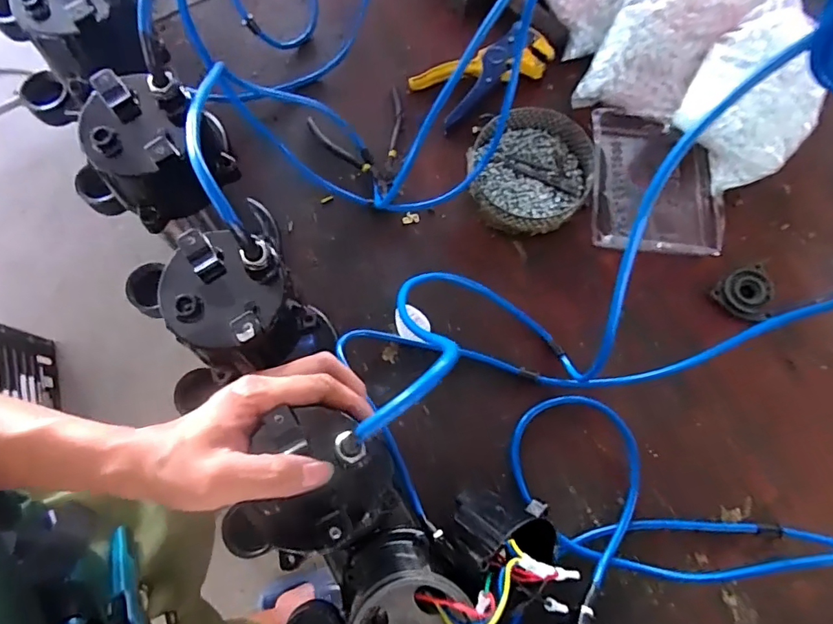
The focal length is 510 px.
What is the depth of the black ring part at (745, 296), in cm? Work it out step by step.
Edges: (709, 294), (773, 294)
True size parallel to the image plane ~ 7.2 cm
Size in pixels = 773 - 709 = 64 px
Distance = focal length * true size / size in pixels = 510 * 7.2 / 64 = 57.4 cm
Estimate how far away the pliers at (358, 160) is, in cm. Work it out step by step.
Edges: (391, 88), (391, 181)
True size parallel to the image plane ~ 11.3 cm
Size in pixels = 181 - 88 = 93 px
Distance = focal length * true size / size in pixels = 510 * 11.3 / 93 = 62.0 cm
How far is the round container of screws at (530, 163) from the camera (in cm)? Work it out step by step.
Edges: (467, 166), (593, 166)
True size parallel to the image plane ~ 14.8 cm
Size in pixels = 593 - 467 = 126 px
Distance = focal length * true size / size in pixels = 510 * 14.8 / 126 = 59.9 cm
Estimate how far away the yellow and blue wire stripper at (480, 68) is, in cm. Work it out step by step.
Edges: (445, 119), (555, 54)
True size parallel to the image plane ~ 15.7 cm
Size in pixels = sqrt((555 - 445)**2 + (119 - 54)**2) = 128 px
Distance = focal length * true size / size in pixels = 510 * 15.7 / 128 = 62.6 cm
